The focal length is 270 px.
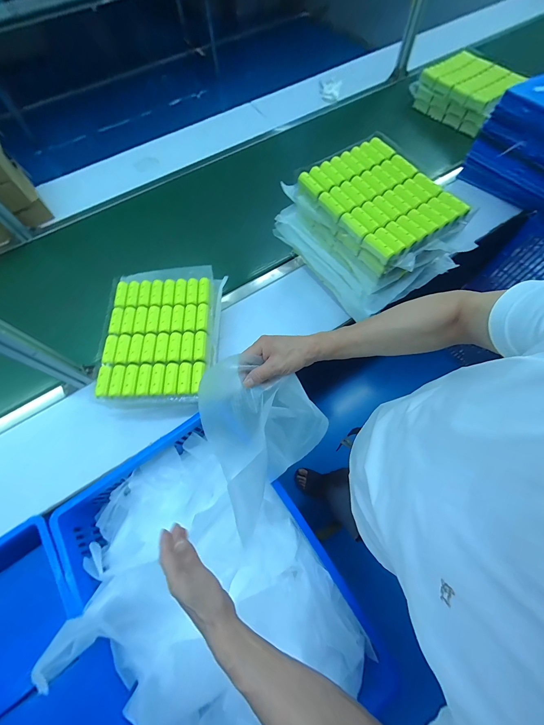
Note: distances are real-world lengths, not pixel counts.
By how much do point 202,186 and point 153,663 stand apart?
149.8 centimetres

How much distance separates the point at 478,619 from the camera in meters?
0.201

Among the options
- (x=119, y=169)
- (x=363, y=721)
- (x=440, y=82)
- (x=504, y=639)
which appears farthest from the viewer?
(x=119, y=169)

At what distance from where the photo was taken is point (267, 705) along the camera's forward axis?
0.303 m

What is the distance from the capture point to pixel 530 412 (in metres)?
0.211

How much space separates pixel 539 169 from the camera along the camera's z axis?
866 millimetres

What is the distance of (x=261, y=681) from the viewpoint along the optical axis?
0.312 meters

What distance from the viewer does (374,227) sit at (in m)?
0.615

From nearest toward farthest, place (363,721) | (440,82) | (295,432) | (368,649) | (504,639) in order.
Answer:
(504,639)
(363,721)
(295,432)
(368,649)
(440,82)

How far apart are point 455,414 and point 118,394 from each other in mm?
648

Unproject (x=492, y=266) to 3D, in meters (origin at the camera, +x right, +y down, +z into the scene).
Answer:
(0.882, -0.386, 1.098)

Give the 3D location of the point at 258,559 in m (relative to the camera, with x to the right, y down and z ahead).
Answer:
(-0.032, 0.466, 0.648)

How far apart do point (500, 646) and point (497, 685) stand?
2.3 centimetres

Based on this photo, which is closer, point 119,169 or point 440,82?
point 440,82

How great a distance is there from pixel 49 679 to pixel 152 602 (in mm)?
172

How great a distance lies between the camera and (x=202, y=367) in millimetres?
656

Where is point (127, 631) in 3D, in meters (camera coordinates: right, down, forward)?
(-0.276, 0.512, 0.523)

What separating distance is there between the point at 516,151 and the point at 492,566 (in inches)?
48.06

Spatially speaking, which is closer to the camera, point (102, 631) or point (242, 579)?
point (102, 631)

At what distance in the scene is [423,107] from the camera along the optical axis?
118.8cm

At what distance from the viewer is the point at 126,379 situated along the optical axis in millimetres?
644

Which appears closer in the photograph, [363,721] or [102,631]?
[363,721]

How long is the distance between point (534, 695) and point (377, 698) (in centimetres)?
48.5
